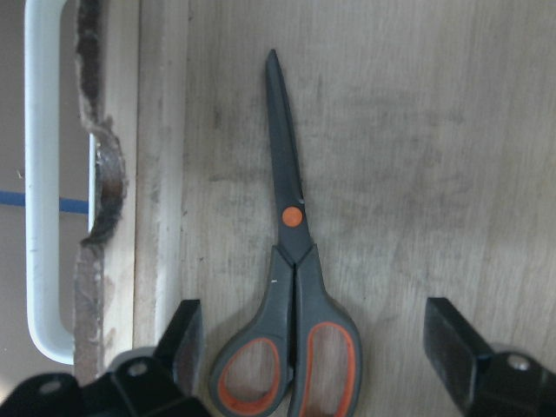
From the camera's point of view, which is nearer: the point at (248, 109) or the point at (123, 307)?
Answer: point at (123, 307)
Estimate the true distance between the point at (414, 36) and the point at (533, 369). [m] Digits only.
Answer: 0.154
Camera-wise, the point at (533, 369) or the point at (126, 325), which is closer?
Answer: point at (533, 369)
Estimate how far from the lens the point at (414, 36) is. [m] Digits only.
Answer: 0.192
